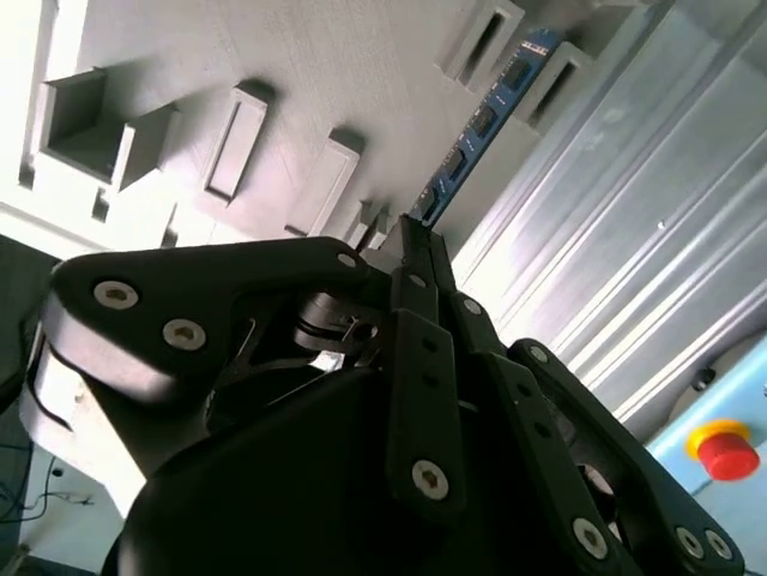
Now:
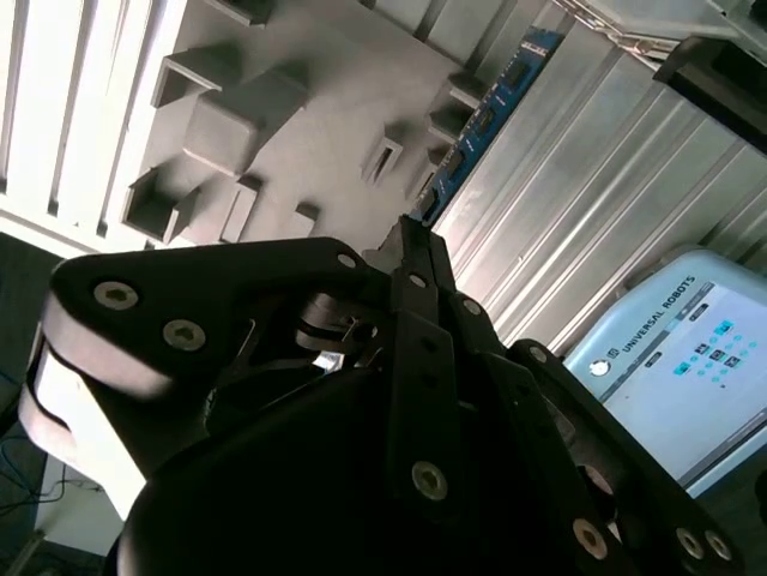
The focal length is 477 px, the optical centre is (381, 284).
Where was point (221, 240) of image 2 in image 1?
[209, 190]
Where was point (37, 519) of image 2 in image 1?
[21, 534]
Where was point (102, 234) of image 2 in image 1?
[27, 184]
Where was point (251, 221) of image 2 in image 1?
[256, 159]
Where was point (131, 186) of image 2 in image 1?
[51, 83]
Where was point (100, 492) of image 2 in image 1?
[87, 505]
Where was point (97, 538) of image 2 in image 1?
[85, 553]
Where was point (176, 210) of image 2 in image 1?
[131, 128]
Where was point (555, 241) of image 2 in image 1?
[725, 195]
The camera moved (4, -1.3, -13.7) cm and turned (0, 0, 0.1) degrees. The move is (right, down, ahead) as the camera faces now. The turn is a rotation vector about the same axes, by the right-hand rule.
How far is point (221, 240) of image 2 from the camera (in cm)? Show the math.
Match in image 1: (209, 190)
Lens distortion: small
Corrected for the turn = (209, 190) rotated by (0, 0, -0.1) degrees = (209, 190)
Disparity in y = 190 - 240 = -50 px
Pixels from centre = 190 - 284 = -94 px
Depth = (focal length · move down - pixels from centre · move ahead) / disparity = (477 · (-1.3) - (-94) · (-13.7)) / (-50) = (-620.1 - 1287.8) / (-50) = -1907.9 / (-50) = 38.2 cm
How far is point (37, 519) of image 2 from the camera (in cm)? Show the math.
Match in image 1: (21, 534)
Lens distortion: small
Corrected for the turn = (21, 534) rotated by (0, 0, -0.1) degrees = (21, 535)
Disparity in x = 21 - 37 = -16 px
Pixels from centre = 21 - 381 = -360 px
Depth = (focal length · move right - pixels from centre · move ahead) / disparity = (477 · 4 - (-360) · (-13.7)) / (-16) = (1908 - 4932) / (-16) = -3024 / (-16) = 189.0 cm
